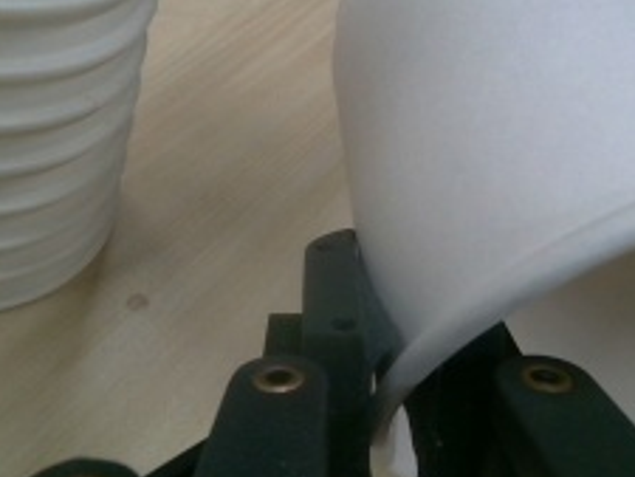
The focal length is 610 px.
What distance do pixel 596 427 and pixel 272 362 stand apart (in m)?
0.04

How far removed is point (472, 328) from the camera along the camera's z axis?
7.3 cm

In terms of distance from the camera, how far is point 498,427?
70 mm

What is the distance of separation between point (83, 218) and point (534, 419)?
0.430ft

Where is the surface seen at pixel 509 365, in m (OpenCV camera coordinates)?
(0.023, 0.015, 0.074)

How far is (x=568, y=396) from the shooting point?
0.221 ft

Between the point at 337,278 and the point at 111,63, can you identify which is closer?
the point at 337,278

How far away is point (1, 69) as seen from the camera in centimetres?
11.1

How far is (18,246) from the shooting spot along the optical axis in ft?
0.49

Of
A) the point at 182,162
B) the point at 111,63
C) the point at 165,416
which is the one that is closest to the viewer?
the point at 111,63

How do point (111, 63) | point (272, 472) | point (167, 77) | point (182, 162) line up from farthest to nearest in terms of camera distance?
point (167, 77)
point (182, 162)
point (111, 63)
point (272, 472)

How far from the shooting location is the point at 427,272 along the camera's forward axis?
0.08 metres

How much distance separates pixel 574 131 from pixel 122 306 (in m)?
0.14

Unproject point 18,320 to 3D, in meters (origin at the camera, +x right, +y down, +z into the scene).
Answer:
(-0.080, 0.022, 0.164)

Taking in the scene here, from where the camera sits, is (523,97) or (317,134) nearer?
(523,97)

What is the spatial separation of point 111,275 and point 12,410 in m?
0.05

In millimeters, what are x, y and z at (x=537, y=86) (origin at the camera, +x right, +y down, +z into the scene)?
(27, -19, 75)

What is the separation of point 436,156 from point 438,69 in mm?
14

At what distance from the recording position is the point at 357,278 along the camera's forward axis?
0.10 metres

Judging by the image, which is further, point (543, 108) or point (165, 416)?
point (165, 416)

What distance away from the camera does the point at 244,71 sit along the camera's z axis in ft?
0.91

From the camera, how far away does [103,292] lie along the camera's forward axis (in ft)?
0.59

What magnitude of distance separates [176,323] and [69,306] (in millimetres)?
30
